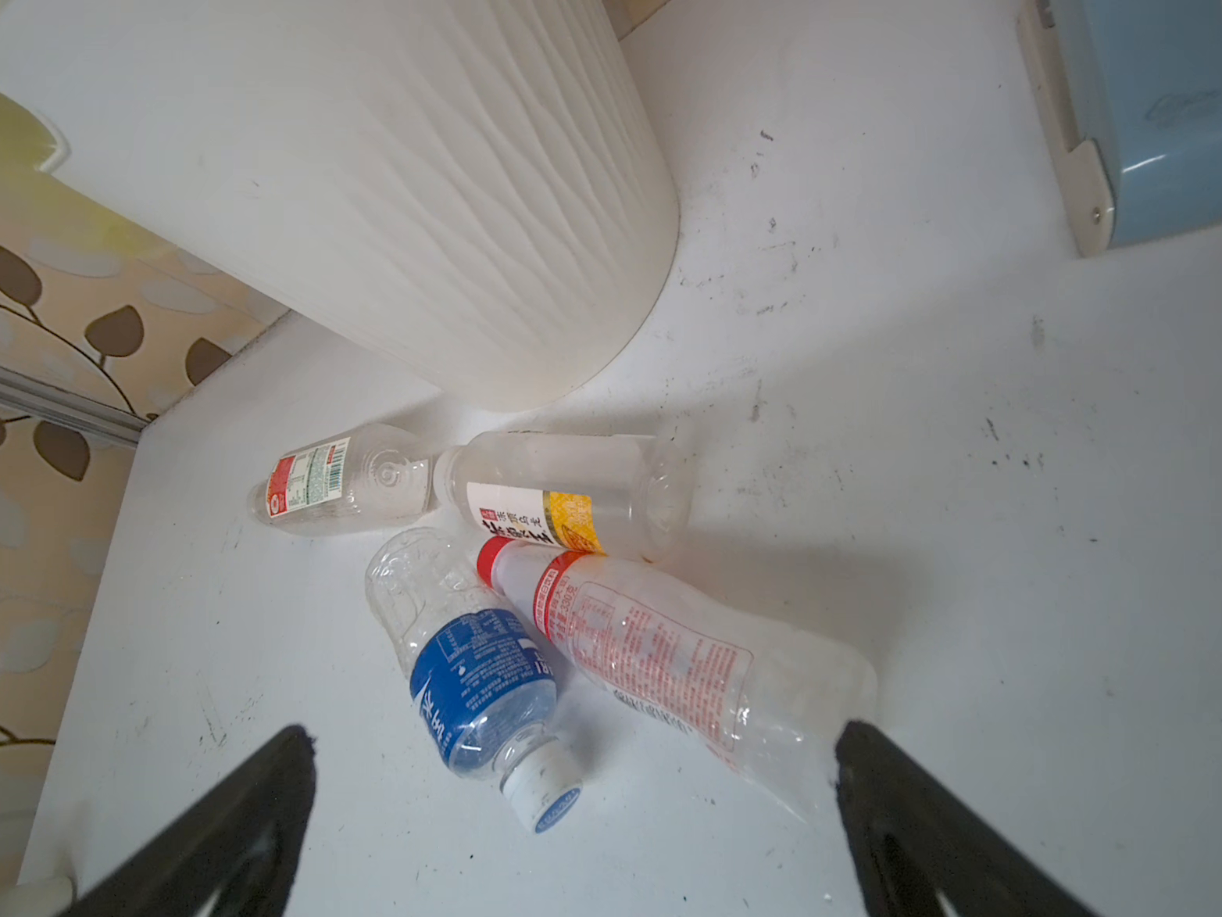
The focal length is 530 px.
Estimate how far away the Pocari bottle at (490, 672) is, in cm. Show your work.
True span ≈ 6.3 cm
Edge pixels: (417, 709), (539, 649)
Apparent span = sqrt((539 - 417)^2 + (709 - 649)^2) = 136 px
Distance = focal length * true span / apparent span = 530 * 6.3 / 136 = 24.6 cm
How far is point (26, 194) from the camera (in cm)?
19.8
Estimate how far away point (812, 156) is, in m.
0.310
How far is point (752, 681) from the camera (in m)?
0.177
